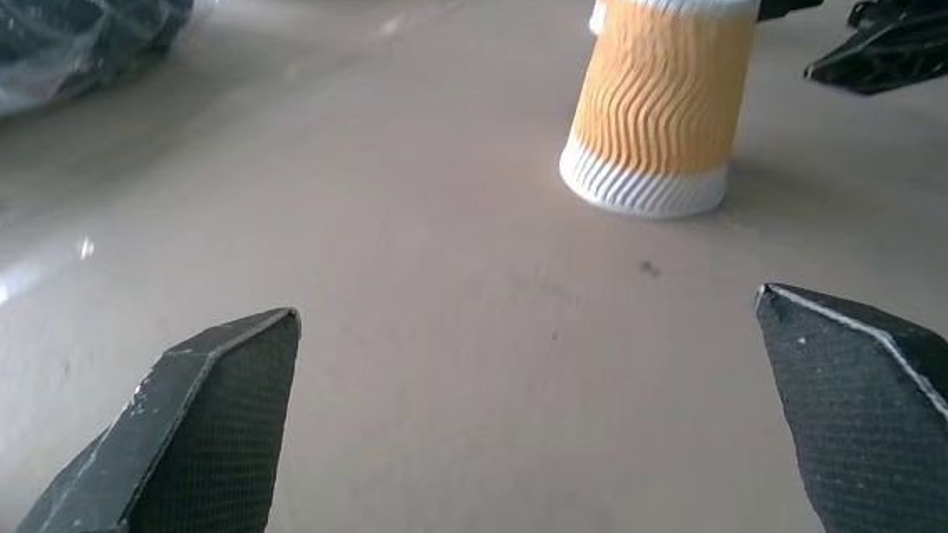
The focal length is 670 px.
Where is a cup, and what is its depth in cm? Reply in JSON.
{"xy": [649, 144], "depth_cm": 26.0}
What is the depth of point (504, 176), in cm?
30.4
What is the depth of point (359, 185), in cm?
29.2
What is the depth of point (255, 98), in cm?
34.6
